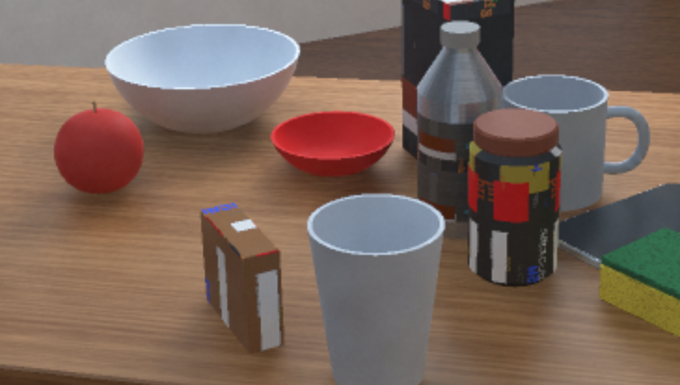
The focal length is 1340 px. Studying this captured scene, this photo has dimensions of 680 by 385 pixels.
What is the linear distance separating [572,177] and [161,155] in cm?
39.0

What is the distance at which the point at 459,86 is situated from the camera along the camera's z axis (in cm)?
104.9

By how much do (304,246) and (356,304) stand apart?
241 mm

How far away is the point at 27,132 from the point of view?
1328mm

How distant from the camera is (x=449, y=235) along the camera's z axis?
43.21 inches

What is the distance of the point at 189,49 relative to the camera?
1.408 meters

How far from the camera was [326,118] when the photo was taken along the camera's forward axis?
127.1 cm

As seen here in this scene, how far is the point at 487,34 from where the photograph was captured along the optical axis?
3.744 feet

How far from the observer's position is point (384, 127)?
1243 mm

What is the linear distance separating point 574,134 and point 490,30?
0.375 ft

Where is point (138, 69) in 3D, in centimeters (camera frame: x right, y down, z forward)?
(-20.8, -12.7, 137.4)

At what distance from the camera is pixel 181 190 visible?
3.920 ft

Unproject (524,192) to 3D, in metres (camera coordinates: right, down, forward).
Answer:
(0.134, 0.000, 0.985)
